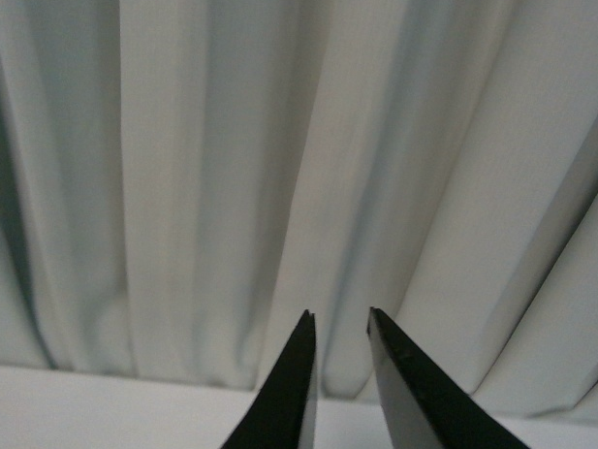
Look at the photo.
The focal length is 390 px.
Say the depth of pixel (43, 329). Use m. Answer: Approximately 0.421 m.
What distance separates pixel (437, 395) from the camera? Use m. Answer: Approximately 0.067 m.
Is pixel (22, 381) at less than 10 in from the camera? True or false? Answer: False.
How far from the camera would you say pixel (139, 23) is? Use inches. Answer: Approximately 9.4 in.
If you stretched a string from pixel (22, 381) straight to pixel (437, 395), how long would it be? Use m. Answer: Approximately 0.459 m.
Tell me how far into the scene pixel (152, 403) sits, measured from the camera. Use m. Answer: Approximately 0.403 m.
